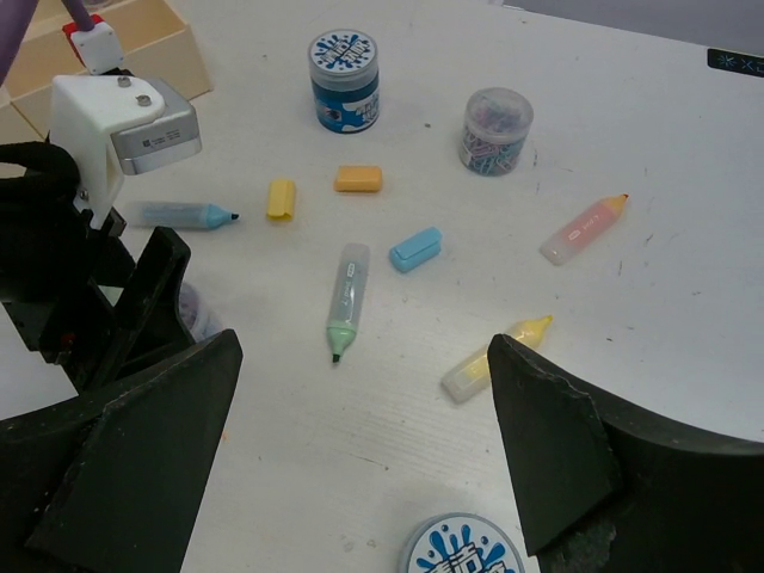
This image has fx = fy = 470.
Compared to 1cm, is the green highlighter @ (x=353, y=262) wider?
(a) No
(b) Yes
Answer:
b
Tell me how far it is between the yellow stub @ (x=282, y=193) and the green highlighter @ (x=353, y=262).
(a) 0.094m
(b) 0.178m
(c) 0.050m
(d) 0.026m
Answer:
a
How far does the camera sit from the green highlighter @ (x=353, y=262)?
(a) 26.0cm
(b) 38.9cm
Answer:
b
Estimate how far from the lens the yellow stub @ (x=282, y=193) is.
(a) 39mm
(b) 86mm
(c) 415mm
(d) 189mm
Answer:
c
